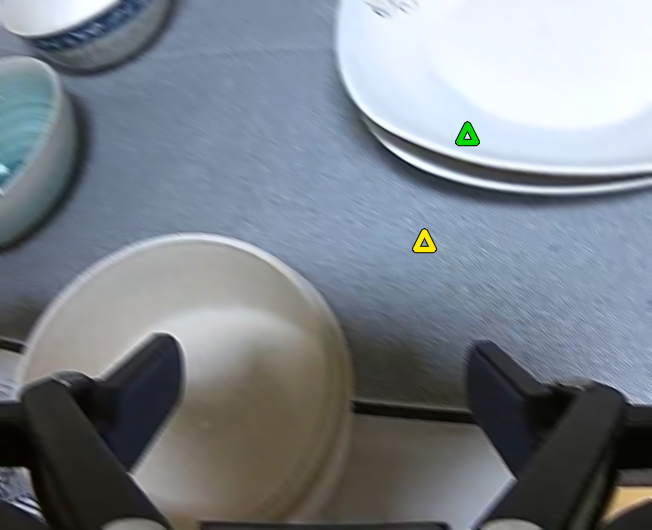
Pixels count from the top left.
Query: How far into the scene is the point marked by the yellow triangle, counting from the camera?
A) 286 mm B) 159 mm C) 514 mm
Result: A) 286 mm
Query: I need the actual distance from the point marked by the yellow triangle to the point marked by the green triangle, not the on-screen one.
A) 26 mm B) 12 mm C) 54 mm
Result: C) 54 mm
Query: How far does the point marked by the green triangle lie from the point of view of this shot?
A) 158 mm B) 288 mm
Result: B) 288 mm
